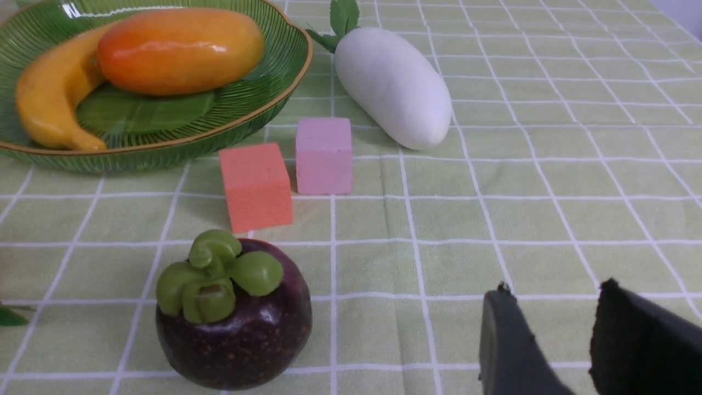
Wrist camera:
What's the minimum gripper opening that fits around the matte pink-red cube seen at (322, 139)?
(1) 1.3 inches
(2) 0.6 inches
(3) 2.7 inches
1
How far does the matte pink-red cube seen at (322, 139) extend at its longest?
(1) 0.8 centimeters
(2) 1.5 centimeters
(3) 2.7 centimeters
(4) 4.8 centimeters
4
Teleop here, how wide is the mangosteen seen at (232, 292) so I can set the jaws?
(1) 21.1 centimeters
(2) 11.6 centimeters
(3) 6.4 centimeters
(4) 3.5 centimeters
3
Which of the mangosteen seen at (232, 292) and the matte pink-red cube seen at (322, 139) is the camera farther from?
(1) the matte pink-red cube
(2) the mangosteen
1
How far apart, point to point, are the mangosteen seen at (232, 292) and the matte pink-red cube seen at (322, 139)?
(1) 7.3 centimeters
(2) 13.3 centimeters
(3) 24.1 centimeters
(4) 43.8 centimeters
2
